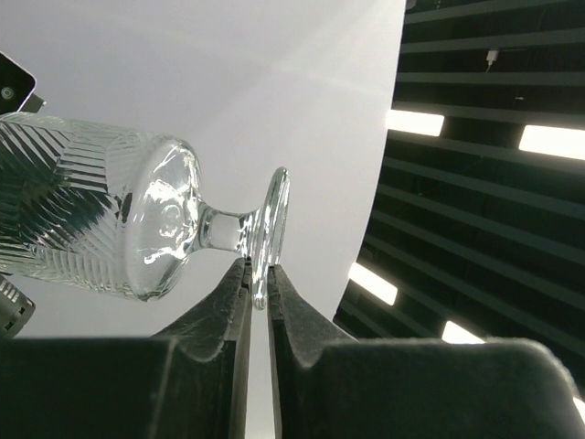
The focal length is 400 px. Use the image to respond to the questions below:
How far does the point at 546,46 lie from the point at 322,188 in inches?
65.37

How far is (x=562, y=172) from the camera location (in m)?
1.77

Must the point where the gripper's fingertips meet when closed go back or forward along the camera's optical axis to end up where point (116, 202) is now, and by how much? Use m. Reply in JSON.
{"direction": "back", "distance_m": 0.026}

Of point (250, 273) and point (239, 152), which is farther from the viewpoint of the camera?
point (239, 152)

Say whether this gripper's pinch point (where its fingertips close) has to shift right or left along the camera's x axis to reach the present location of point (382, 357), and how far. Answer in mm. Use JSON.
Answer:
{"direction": "right", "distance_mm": 21}

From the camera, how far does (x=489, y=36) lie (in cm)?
197.2

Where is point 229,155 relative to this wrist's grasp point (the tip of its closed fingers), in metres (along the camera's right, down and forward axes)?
(-0.082, -0.114, 0.442)

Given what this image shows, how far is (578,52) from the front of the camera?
170.1cm

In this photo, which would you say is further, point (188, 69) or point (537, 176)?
point (537, 176)

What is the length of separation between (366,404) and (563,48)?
2.17 meters

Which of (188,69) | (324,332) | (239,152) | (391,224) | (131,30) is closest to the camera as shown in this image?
(324,332)

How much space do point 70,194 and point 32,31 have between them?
0.45 metres

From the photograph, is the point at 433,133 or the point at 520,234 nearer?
the point at 520,234

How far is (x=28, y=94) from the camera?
11.00 inches

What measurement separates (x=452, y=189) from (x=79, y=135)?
2.23 m

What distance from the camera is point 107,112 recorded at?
50.4 centimetres

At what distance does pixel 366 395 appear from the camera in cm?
3.1

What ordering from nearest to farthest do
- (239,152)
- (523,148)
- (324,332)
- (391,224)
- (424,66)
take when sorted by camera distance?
(324,332), (239,152), (523,148), (424,66), (391,224)

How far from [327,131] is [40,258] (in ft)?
1.90

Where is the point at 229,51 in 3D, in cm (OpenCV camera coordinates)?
(-8.9, -23.7, 55.3)

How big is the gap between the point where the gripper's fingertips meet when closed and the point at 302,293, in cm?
59.5

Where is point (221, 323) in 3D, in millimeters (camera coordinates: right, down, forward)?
(-16, 23, 86)

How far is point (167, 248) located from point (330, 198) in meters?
0.58

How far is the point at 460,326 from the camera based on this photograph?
2125 millimetres

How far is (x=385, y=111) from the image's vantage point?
0.73m

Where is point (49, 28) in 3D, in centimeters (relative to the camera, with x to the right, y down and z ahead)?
(-29.3, -23.0, 45.4)

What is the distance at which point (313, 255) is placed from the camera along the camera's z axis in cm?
72.0
